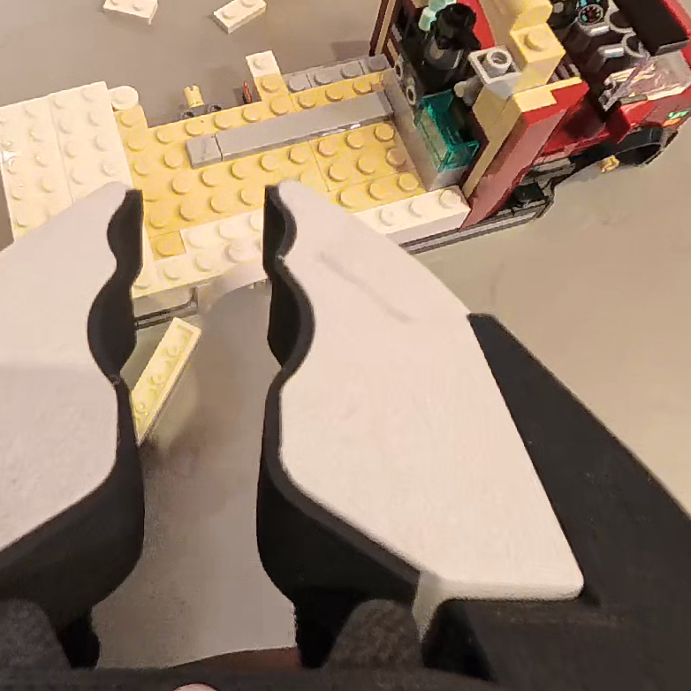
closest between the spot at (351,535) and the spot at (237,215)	The spot at (351,535)
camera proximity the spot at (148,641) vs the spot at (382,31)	The spot at (148,641)
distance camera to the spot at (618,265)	212 millimeters
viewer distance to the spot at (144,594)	166 millimeters
